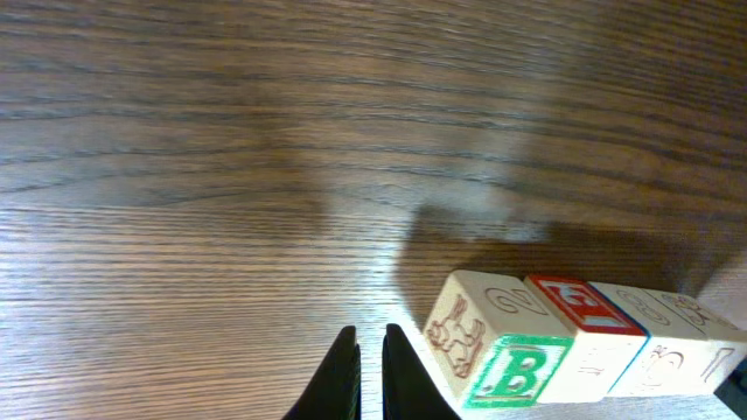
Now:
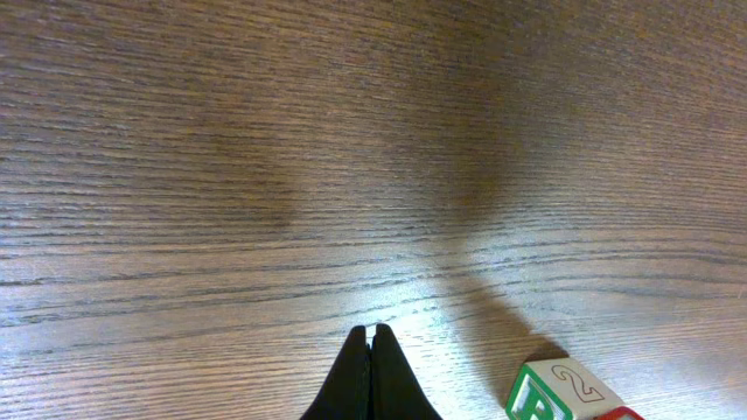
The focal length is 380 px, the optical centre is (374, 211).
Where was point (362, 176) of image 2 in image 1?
out of view
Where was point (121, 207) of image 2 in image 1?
out of view
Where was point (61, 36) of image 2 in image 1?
out of view
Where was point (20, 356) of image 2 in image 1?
out of view
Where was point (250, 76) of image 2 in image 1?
out of view
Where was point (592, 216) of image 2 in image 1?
[424, 39]
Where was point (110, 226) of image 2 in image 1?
out of view
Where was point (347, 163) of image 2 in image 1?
out of view
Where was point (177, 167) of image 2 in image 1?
out of view
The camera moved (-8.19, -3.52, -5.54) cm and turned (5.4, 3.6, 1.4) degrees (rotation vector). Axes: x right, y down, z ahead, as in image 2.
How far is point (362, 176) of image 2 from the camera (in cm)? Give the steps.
Match in image 1: out of view, so can't triangulate
Estimated depth ≈ 11.4 cm
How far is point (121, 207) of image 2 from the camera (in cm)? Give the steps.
Match in image 1: out of view, so can't triangulate
Estimated depth ≈ 9.6 cm
